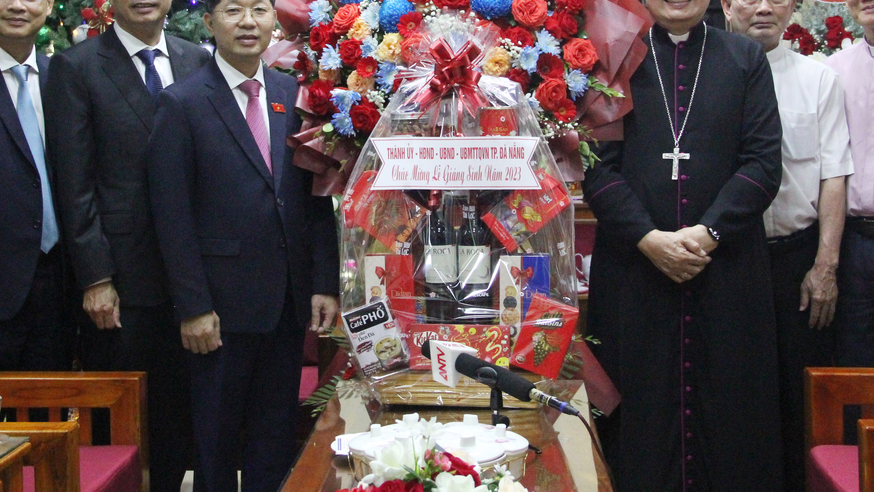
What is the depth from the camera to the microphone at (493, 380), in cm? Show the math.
Opposite edges: (444, 341), (573, 415)
Actual size across the view ≈ 25.9 cm
Size in pixels = √((573 - 444)² + (415 - 341)²) = 149 px
Focal length ≈ 980 px
Depth = focal length · actual size / size in pixels = 980 · 25.9 / 149 = 170.3 cm
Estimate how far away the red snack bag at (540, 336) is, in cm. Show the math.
Opposite edges: (555, 300), (530, 371)
Actual size across the view ≈ 15.3 cm
Size in pixels = √((555 - 530)² + (371 - 300)²) = 75 px
Depth = focal length · actual size / size in pixels = 980 · 15.3 / 75 = 199.9 cm
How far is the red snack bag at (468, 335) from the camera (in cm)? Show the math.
Opposite edges: (408, 346), (510, 346)
Actual size across the view ≈ 20.3 cm
Size in pixels = 510 - 408 = 102 px
Depth = focal length · actual size / size in pixels = 980 · 20.3 / 102 = 195.0 cm
